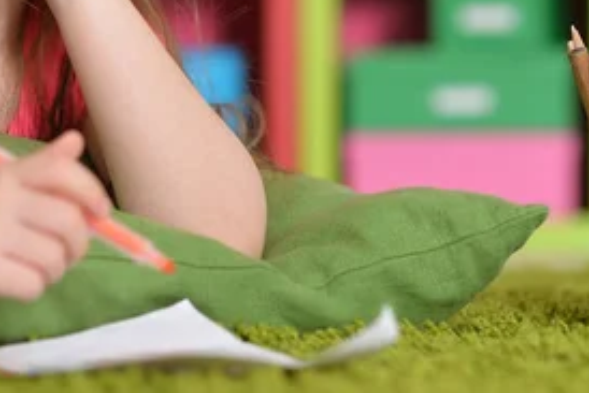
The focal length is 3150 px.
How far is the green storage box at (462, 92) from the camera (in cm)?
350.5
